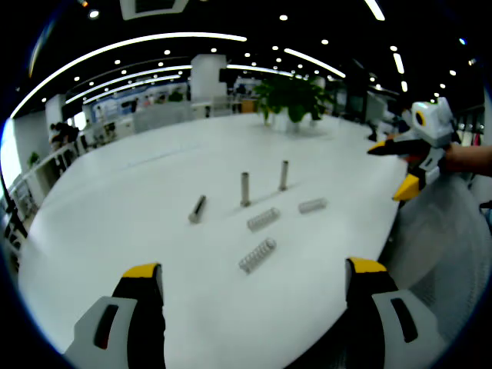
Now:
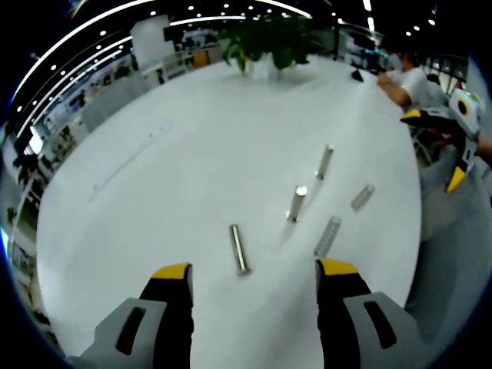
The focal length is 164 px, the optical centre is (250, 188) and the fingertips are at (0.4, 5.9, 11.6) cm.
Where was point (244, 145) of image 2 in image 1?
[240, 164]
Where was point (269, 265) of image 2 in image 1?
[215, 223]
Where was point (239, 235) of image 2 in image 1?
[203, 201]
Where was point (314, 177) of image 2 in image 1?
[276, 187]
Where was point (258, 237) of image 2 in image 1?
[217, 207]
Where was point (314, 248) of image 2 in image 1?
[248, 220]
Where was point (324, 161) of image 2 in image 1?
[283, 172]
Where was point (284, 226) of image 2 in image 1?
[236, 206]
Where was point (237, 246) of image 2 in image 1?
[197, 204]
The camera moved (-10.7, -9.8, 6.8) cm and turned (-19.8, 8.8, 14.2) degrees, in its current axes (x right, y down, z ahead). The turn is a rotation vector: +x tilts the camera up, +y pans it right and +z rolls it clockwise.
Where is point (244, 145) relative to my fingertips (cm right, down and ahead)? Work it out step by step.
Match in image 1: (240, 164)
Lens distortion: small
Corrected for the turn = (240, 164) rotated by (19.8, -8.8, -14.2) degrees = (197, 107)
Parallax in x = 197 − 244 = -47 px
Pixels from centre = 197 − 250 = -53 px
Depth = (focal length × move right − pixels from centre × move ahead) ÷ parallax = (164 × (-10.7) − (-53) × 6.8) ÷ (-47) = (-1754.8 − (-360.4)) ÷ (-47) = -1394.4 ÷ (-47) = 29.7 cm
Right of the camera = (x − centre x) × depth ÷ focal length = (244 − 250) × 29.7 ÷ 164 = -1.1 cm
Down from the camera = (y − centre y) × depth ÷ focal length = (145 − 188) × 29.7 ÷ 164 = -7.8 cm
Offset = (right, down, depth) − fingertips = (-1.1, -7.8, 29.7) − (0.4, 5.9, 11.6) = (-1.5, -13.7, 18.1) cm
Between the fingers? no
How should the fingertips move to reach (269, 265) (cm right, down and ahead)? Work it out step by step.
Match in image 1: (215, 223)
Lens distortion: small
Corrected for the turn = (215, 223) rotated by (19.8, -8.8, -14.2) degrees = (192, 177)
Parallax in y = 177 − 265 = -88 px
Pixels from centre = 177 − 188 = -11 px
Depth = (focal length × move down − pixels from centre × move ahead) ÷ parallax = (164 × (-9.8) − (-11) × 6.8) ÷ (-88) = (-1607.2 − (-74.8)) ÷ (-88) = -1532.4 ÷ (-88) = 17.4 cm
Right of the camera ≈ 2.2 cm
Down from the camera ≈ 8.9 cm
Offset = (right, down, depth) − fingertips = (2.2, 8.9, 17.4) − (0.4, 5.9, 11.6) = (1.8, 3.0, 5.8) cm
Between the fingers? no
